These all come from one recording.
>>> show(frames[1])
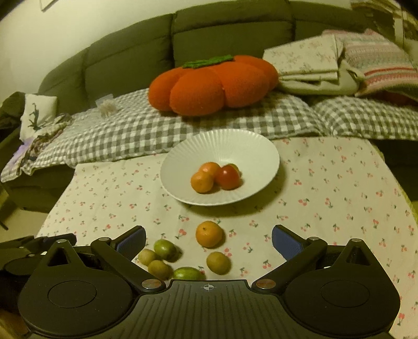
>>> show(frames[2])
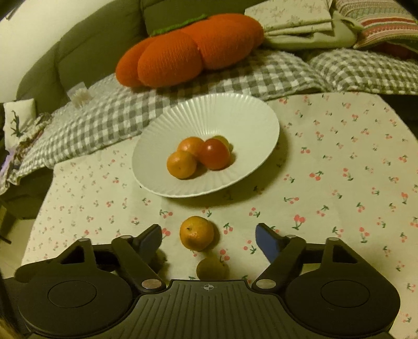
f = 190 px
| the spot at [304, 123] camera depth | 11 inches |
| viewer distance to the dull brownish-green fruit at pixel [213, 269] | 7 inches |
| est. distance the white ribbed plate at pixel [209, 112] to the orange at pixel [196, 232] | 8 inches |
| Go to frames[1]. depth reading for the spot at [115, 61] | 32 inches |
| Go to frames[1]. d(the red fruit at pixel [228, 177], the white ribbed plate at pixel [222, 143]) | 5 inches |
